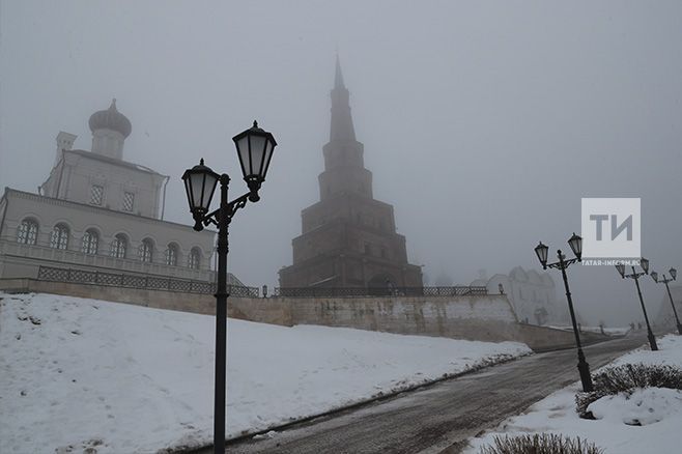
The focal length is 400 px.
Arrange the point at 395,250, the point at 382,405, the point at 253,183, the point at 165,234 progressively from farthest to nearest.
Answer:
1. the point at 395,250
2. the point at 165,234
3. the point at 382,405
4. the point at 253,183

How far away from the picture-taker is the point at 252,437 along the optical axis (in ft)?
33.5

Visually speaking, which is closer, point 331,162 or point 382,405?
point 382,405

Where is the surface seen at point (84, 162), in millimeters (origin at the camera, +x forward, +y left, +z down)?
(34375, 21773, -5498)

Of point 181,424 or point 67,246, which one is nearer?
point 181,424

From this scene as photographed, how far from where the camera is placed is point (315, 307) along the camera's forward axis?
25438 mm

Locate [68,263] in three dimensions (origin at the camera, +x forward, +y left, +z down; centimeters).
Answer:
(2694, 1810, 245)

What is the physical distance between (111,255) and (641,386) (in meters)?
31.0

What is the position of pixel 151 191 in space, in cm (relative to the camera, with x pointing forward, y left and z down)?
(3744, 1749, -331)

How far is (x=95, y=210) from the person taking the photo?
29609 mm

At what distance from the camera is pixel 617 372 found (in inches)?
379

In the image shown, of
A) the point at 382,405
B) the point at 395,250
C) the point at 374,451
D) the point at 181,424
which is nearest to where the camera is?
the point at 374,451

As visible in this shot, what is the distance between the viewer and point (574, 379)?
13898mm

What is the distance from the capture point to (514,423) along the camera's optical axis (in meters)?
8.23

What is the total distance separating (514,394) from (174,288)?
1714cm

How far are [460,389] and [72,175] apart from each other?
34.1 meters

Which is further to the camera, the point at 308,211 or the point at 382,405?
the point at 308,211

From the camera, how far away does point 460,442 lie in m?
6.95

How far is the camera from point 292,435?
10125 mm

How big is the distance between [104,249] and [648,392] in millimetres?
31473

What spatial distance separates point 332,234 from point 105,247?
18.8 m

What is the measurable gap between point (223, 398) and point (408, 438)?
533cm

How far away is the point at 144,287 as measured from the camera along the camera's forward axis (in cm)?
2064
